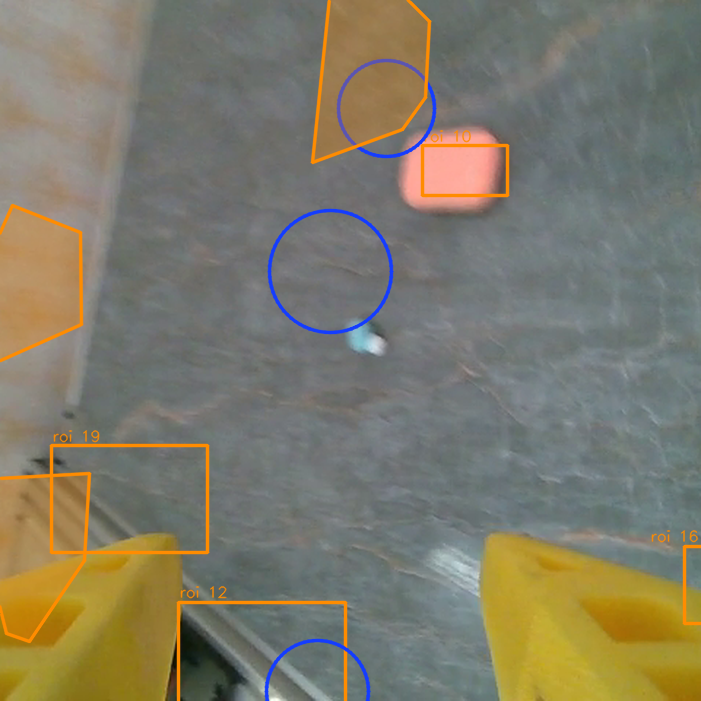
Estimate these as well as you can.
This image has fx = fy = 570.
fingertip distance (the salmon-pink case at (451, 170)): 27.7 cm
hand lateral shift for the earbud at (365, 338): Right by 2.3 cm
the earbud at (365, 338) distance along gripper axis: 26.5 cm
